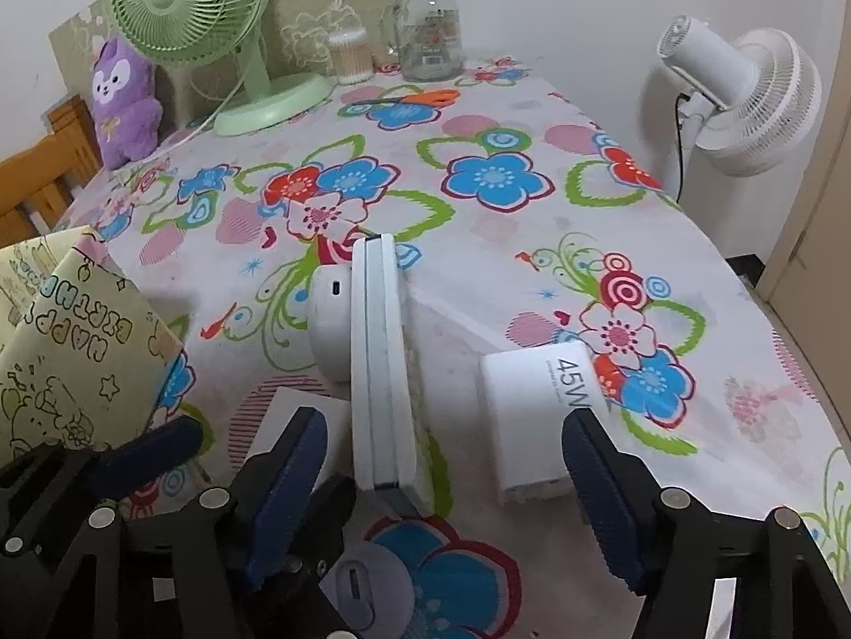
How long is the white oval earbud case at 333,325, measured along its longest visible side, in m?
My estimate is 0.051 m.

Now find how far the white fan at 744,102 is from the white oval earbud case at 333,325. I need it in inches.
Straight line: 26.2 in.

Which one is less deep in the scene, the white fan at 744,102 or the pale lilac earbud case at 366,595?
Going with the pale lilac earbud case.

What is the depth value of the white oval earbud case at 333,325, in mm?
Estimated at 164 mm.

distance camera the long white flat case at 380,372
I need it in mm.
144 mm, roughly.

